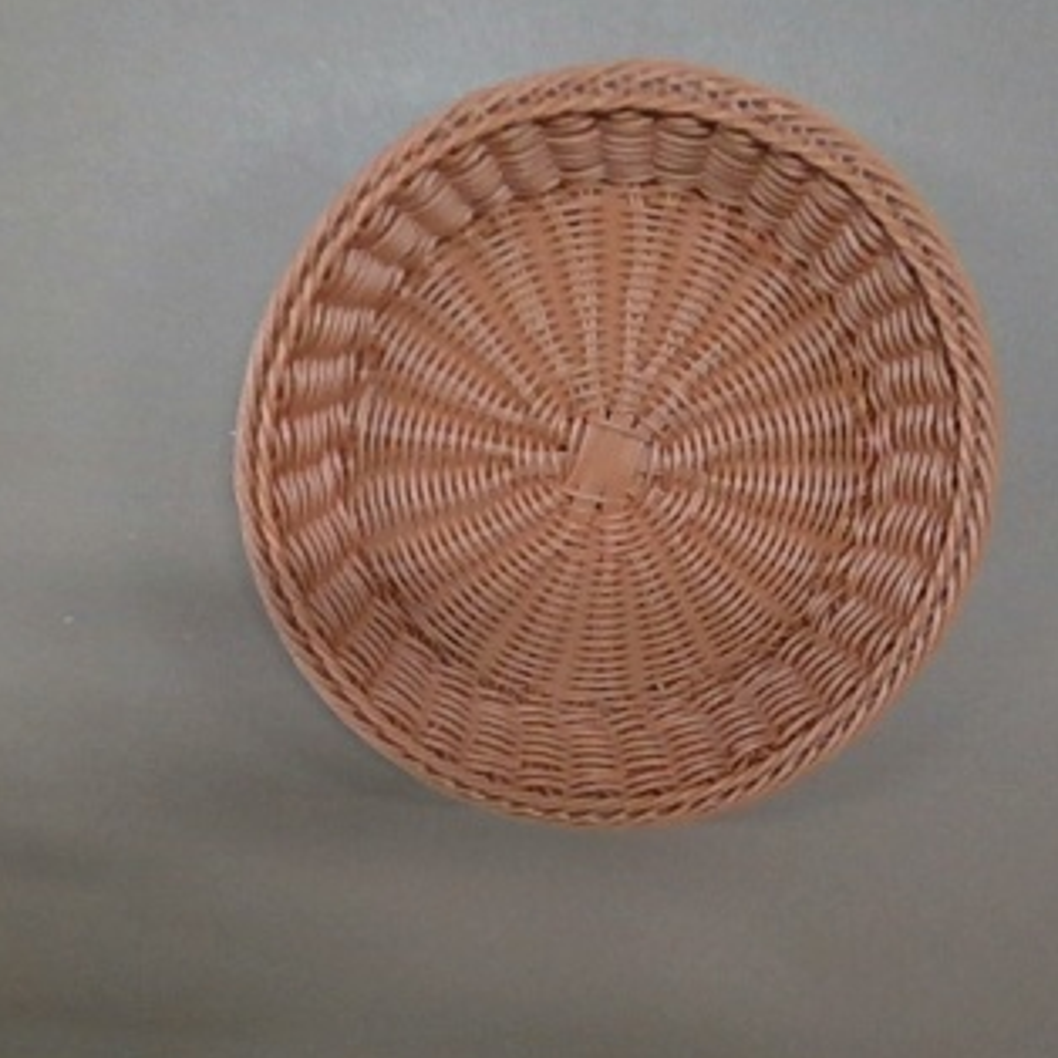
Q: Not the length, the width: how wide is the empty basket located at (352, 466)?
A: About 29.3 cm.
